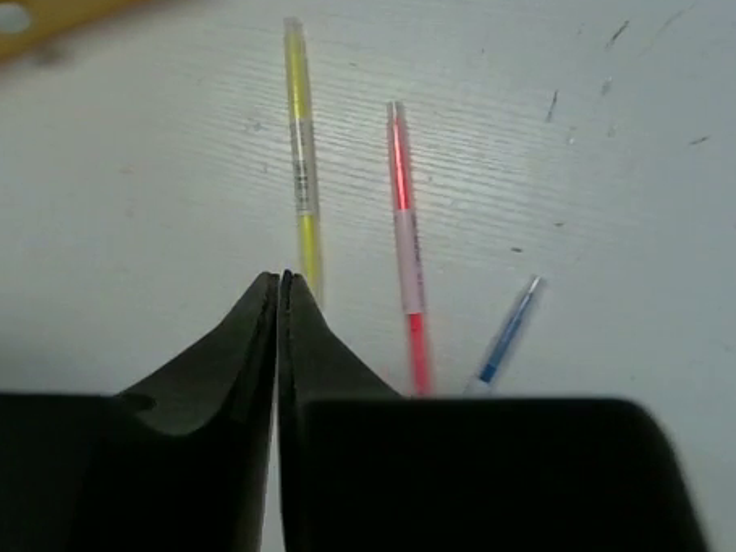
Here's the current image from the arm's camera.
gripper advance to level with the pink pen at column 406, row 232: 10.2 centimeters.
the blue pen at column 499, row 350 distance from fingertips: 16.9 centimeters.
